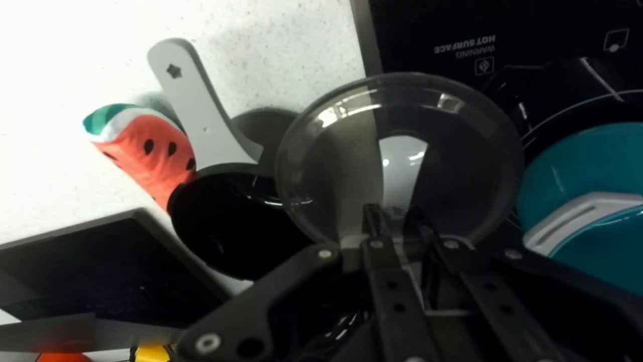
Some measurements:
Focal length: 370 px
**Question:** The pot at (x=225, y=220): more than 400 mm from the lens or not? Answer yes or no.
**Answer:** No

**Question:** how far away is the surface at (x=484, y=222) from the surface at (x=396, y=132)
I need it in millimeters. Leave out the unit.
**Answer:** 67

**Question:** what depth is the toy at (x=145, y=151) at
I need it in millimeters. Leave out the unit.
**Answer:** 244

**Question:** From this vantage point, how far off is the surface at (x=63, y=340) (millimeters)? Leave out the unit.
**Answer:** 427

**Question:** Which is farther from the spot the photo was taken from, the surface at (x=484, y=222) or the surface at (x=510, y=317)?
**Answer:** surface at (x=484, y=222)

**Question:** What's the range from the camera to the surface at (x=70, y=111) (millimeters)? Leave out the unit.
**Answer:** 296

